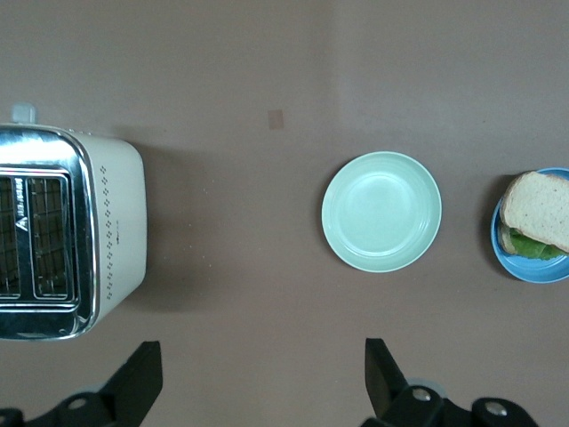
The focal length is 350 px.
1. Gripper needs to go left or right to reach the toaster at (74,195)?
I'm going with left.
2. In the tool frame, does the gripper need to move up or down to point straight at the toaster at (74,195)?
You'd move up.
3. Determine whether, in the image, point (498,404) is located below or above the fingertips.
In the image, point (498,404) is below the fingertips.
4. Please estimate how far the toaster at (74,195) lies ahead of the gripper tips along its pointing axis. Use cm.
22.1 cm in the pointing direction.
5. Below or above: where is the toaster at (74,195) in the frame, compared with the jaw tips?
The toaster at (74,195) appears above the jaw tips in the frame.
